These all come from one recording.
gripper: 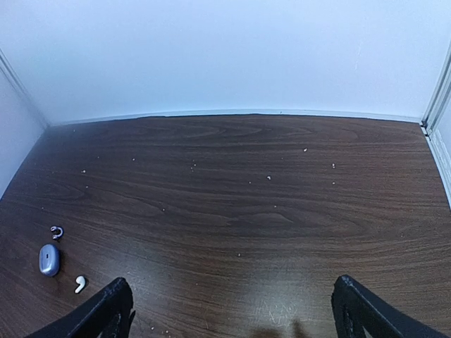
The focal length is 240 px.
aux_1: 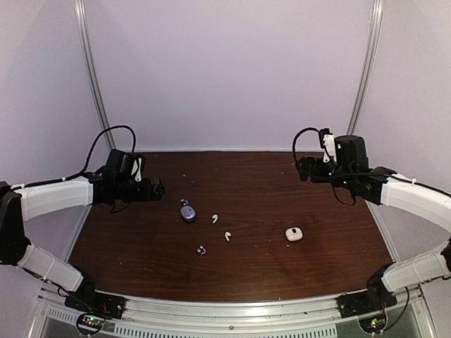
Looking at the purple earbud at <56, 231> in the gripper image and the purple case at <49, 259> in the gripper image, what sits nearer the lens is the purple case.
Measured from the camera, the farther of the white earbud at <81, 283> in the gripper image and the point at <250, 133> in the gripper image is the point at <250, 133> in the gripper image.
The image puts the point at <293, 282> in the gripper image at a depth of 27.9 cm.
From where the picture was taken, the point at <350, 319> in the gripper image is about 7.6 cm away.
